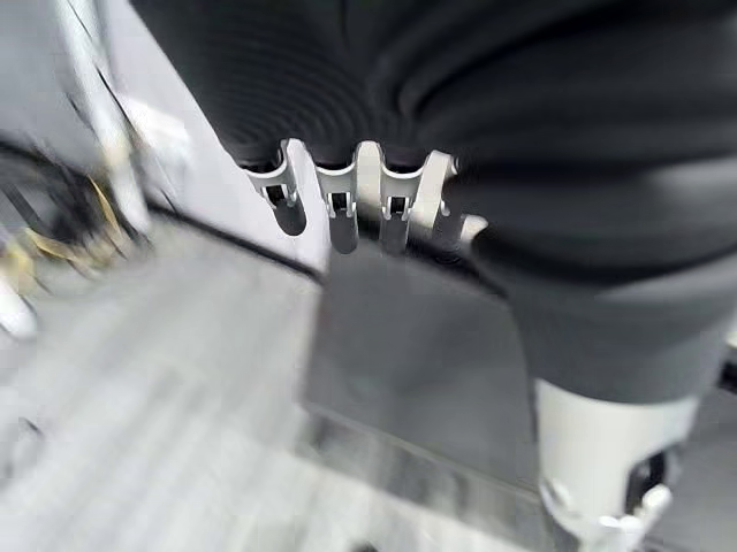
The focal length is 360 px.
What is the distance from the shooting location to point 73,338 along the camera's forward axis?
0.727 metres

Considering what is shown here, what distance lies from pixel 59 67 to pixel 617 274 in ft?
4.066

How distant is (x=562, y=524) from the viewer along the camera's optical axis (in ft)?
0.370

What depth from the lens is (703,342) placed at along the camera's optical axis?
0.065 meters

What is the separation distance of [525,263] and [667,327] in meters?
0.026

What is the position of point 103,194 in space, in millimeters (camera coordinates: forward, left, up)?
(921, 699, 264)

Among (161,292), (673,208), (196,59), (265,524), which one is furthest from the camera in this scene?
(161,292)

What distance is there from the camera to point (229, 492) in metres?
0.639

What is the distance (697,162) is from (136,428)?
2.703 feet

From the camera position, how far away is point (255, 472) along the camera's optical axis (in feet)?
2.192

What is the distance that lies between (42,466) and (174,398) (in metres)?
0.213

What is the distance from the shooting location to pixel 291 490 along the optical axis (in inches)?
26.23

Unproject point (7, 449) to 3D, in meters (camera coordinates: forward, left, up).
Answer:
(0.588, 0.613, -0.252)

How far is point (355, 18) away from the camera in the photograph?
2.19 inches

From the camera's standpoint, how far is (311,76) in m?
0.069

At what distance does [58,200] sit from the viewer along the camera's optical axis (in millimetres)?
866

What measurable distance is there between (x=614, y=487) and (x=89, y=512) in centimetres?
76.9

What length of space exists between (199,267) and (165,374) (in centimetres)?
29.8

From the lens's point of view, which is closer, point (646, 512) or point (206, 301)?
point (646, 512)

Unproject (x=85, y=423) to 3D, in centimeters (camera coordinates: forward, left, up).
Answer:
(64.5, 52.1, -22.6)

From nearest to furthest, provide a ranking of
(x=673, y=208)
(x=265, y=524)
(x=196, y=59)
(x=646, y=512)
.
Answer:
(x=673, y=208)
(x=196, y=59)
(x=646, y=512)
(x=265, y=524)

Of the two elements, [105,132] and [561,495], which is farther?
[105,132]

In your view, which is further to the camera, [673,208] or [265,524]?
[265,524]
